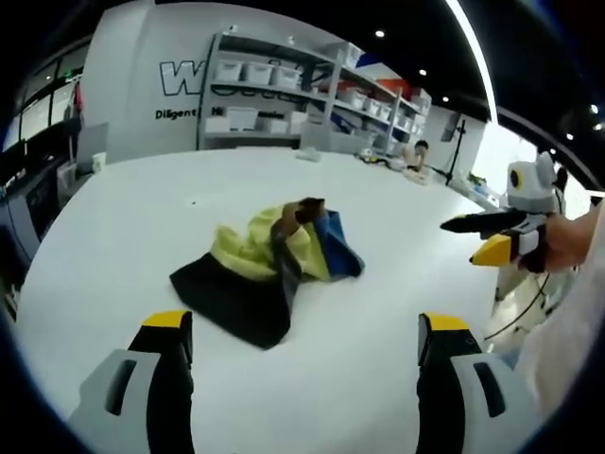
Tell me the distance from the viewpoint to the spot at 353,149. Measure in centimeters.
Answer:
152 centimeters
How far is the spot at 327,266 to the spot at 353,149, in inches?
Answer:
57 inches
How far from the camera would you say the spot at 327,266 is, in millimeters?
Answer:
294 millimeters
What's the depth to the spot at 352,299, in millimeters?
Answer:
276 millimeters
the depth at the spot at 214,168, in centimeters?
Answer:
65 centimeters
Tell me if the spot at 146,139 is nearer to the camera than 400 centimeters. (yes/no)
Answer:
yes
